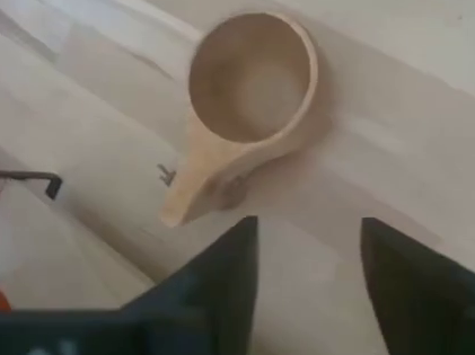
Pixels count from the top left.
**Find the gripper displacement, left-right and up-down in the camera view, that aligns it with the tan wooden long-handled cup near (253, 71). I need it in millimetres.**
Left: 32 millimetres and up: 31 millimetres

**How far forward until the jaws are level with the tan wooden long-handled cup in millimetres?**
About 200 millimetres

